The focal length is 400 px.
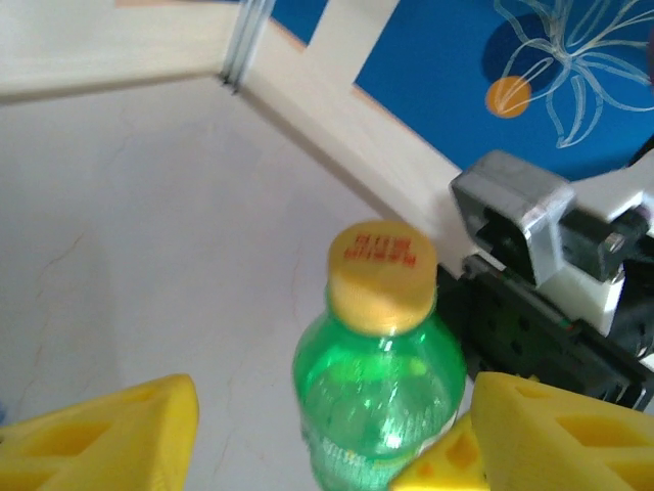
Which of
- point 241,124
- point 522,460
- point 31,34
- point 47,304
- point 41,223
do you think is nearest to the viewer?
point 522,460

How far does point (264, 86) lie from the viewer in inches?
32.08

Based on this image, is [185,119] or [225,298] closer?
[225,298]

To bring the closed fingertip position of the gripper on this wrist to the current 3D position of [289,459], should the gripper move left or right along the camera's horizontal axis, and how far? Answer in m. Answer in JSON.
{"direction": "left", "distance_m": 0.037}

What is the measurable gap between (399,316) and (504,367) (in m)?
0.116

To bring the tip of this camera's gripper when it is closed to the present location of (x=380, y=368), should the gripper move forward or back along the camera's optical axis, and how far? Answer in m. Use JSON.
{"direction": "forward", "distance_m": 0.023}

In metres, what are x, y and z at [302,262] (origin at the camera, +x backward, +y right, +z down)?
(-0.552, -0.034, 0.024)

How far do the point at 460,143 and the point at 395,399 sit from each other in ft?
2.026

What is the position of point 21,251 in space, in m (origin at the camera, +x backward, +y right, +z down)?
(-0.386, -0.297, 0.006)

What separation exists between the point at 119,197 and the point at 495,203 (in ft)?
1.510

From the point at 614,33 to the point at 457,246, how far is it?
381mm

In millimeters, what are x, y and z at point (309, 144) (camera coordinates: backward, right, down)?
(-790, -36, -196)

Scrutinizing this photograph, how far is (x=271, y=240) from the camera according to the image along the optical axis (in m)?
0.550

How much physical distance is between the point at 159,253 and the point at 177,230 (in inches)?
1.70

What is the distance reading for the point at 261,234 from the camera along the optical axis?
0.549 meters

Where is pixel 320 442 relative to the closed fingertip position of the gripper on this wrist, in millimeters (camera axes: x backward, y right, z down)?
(-46, -4, 34)

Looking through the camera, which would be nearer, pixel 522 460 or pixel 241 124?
pixel 522 460

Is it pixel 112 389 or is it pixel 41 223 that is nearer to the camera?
pixel 112 389

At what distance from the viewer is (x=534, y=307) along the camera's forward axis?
0.175 meters

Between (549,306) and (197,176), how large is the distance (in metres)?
0.495

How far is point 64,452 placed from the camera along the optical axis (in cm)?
6.7

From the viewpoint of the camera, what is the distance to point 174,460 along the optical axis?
8.2 cm

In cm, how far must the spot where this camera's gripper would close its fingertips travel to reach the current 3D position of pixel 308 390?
4.1

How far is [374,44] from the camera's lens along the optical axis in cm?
67.0

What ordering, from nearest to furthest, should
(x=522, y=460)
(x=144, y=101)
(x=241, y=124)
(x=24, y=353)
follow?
(x=522, y=460), (x=24, y=353), (x=144, y=101), (x=241, y=124)

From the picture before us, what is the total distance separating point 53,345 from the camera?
0.346 meters

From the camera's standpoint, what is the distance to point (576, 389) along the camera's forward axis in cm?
14.2
